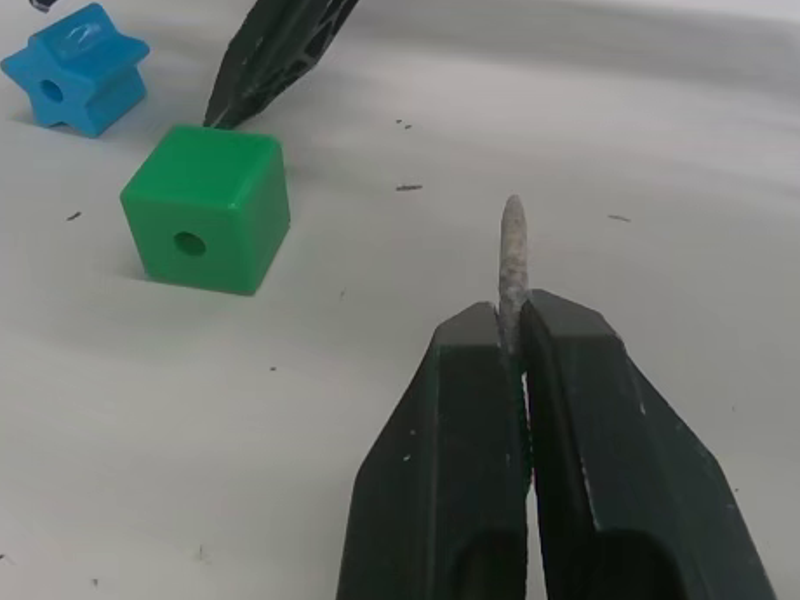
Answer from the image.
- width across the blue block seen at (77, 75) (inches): 1.4
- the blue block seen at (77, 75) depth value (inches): 8.0
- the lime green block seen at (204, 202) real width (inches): 1.7
